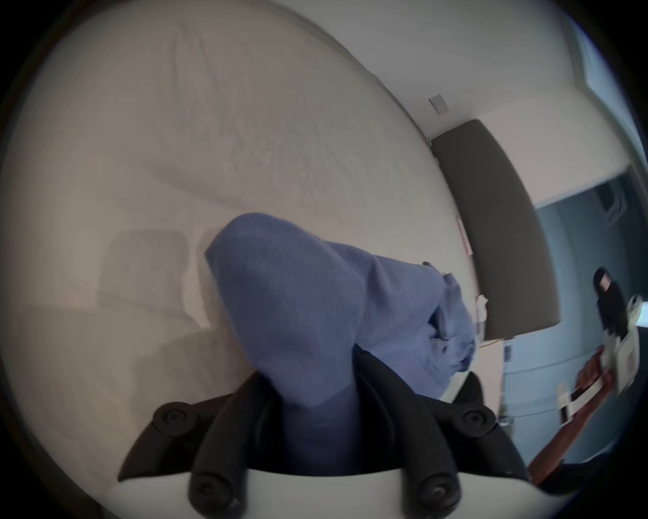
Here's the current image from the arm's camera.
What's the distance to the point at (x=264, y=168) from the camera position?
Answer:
13.0 centimetres
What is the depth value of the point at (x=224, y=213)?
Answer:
10.3 centimetres
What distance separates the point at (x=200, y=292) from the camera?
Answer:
8.4 centimetres
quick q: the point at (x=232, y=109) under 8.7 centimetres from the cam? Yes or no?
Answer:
no
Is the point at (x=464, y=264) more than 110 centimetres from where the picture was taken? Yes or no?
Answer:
no
